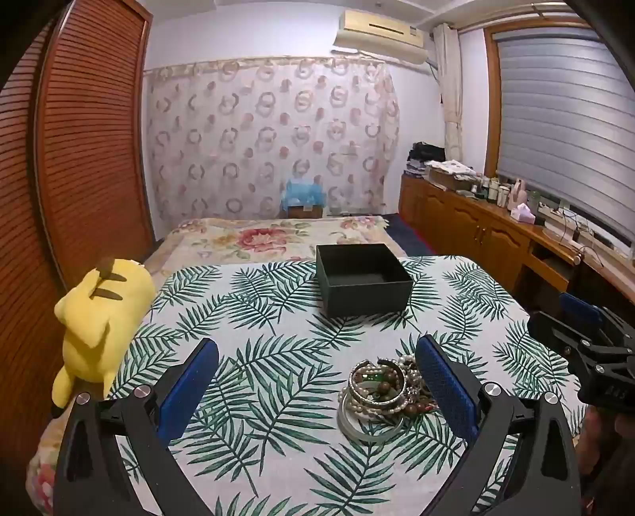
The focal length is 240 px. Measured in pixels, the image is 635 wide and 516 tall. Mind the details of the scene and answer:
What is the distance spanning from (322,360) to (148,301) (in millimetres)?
580

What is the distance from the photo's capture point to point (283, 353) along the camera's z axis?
29.3 cm

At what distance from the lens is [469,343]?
0.297 meters

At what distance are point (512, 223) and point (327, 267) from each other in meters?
1.297

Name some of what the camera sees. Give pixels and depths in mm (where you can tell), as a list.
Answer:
- black box [363, 280]
- counter [277, 325]: 335 mm
- yellow plush toy [101, 322]

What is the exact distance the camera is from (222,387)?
240 millimetres

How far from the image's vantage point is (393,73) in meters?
1.686

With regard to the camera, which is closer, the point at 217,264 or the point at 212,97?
the point at 217,264

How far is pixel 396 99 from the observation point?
181.3 cm

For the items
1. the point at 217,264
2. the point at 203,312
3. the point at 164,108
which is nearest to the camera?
the point at 203,312

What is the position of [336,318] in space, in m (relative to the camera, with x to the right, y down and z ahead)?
(0.028, 0.070, 0.350)

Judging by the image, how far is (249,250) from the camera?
116.5 cm

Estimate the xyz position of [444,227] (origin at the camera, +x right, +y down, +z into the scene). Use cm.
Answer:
(99.4, -33.3, 170.7)

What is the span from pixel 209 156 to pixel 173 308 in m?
1.947

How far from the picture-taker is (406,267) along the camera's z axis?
478 mm

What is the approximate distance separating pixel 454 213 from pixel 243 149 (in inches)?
70.80

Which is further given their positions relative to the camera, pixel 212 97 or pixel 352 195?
pixel 352 195

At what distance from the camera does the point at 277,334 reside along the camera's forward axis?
0.319 meters
